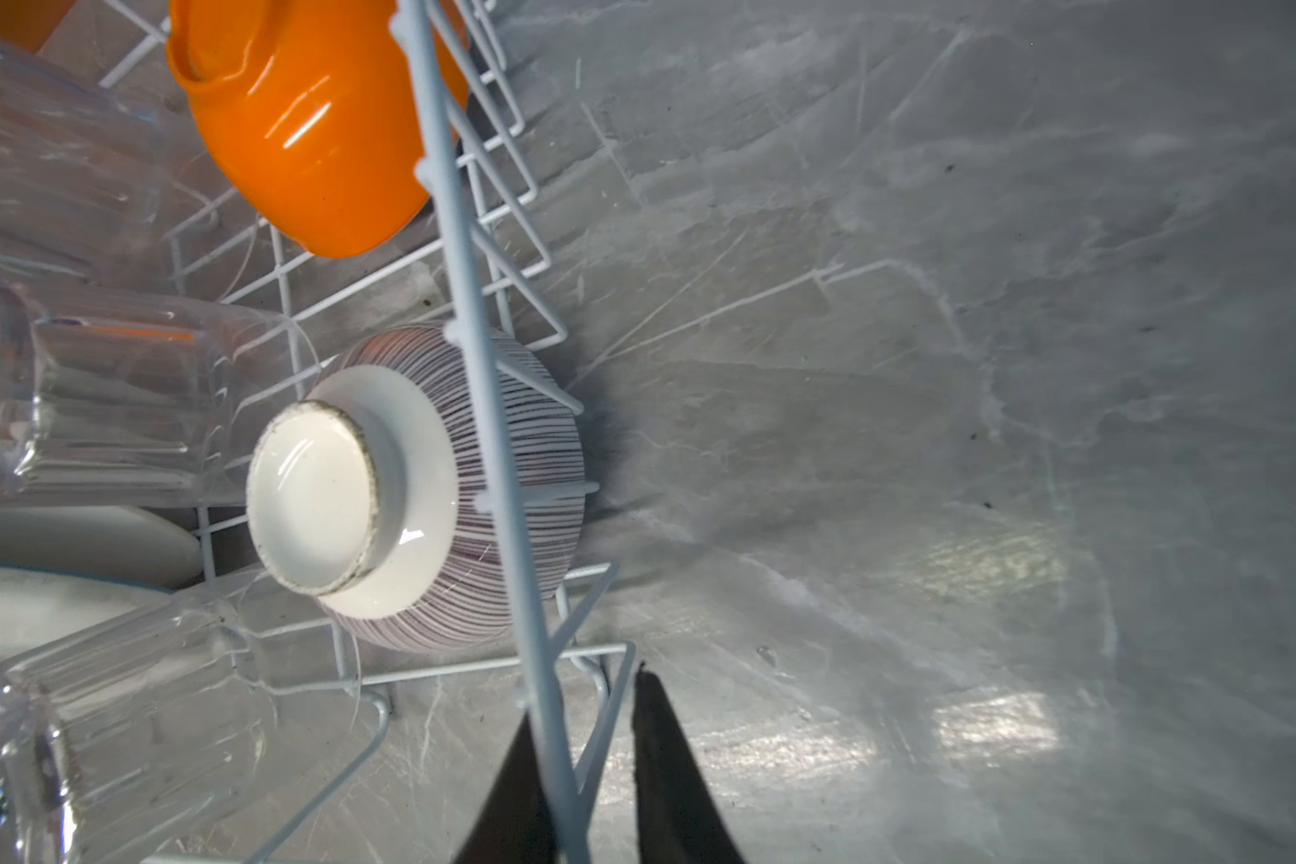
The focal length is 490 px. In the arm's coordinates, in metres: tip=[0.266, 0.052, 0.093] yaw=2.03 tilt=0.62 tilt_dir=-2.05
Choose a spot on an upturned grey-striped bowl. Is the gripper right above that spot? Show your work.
Upturned grey-striped bowl: pixel (404, 490)
Going straight down, the gripper lands at: (689, 575)
Gap right in the picture ≈ -0.062 m
Gap up in the picture ≈ 0.034 m
Picture right, in the arm's axes = (cos(yaw), sin(yaw)) = (cos(2.03), sin(2.03)) = (-0.443, 0.896)
Picture up, in the arm's axes = (-sin(yaw), cos(yaw)) = (-0.896, -0.443)
Move = gap right × picture right + gap up × picture up = -0.062 × (-0.443, 0.896) + 0.034 × (-0.896, -0.443) = (-0.003, -0.071) m
New position = tip + move = (0.266, 0.052) + (-0.003, -0.071) = (0.263, -0.019) m
Length of the move = √((-0.003)² + (-0.071)²) = 0.071 m
Lined up (within 0.02 m)? 0.071 ≥ 0.02, so no
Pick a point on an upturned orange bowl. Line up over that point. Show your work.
Upturned orange bowl: pixel (297, 128)
Going straight down, the gripper lands at: (689, 575)
Gap right in the picture ≈ -0.116 m
Gap up in the picture ≈ 0.143 m
Picture right, in the arm's axes = (cos(yaw), sin(yaw)) = (cos(2.03), sin(2.03)) = (-0.443, 0.896)
Picture up, in the arm's axes = (-sin(yaw), cos(yaw)) = (-0.896, -0.443)
Move = gap right × picture right + gap up × picture up = -0.116 × (-0.443, 0.896) + 0.143 × (-0.896, -0.443) = (-0.077, -0.167) m
New position = tip + move = (0.266, 0.052) + (-0.077, -0.167) = (0.189, -0.115) m
Length of the move = √((-0.077)² + (-0.167)²) = 0.184 m
Lined up before the move (within 0.02 m)? 0.184 ≥ 0.02, so no
